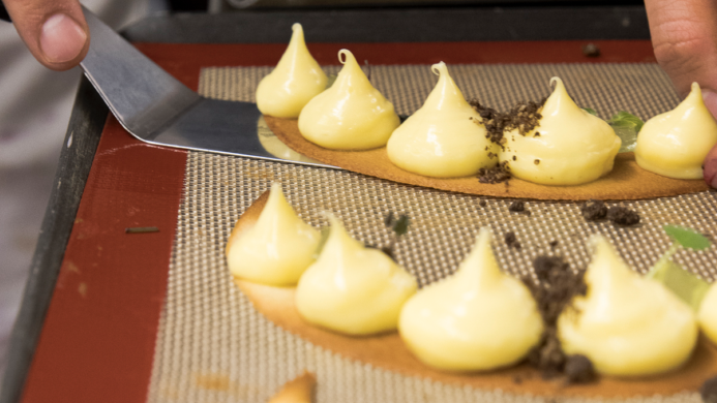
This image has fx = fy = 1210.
1. The yellow cream swirl located at (472, 316) and the metal offset spatula: which is further from the camera?
the metal offset spatula
2. Measure how far the crescent-shaped biscuit base located at (511, 188) and the spot at pixel (89, 132) are from each other. Round it.
approx. 5 inches
3. Give me the depth of the crescent-shaped biscuit base located at (511, 188). Round it.
approx. 15 inches
4. What is the depth value of the spot at pixel (91, 172)? Round it.
approx. 15 inches
5. In terms of distance to the camera, which is greater: the spot at pixel (386, 60) or the spot at pixel (368, 214)?
the spot at pixel (386, 60)
6. What is the distance between the camera and the spot at pixel (89, 132)? Round it.
approx. 15 inches
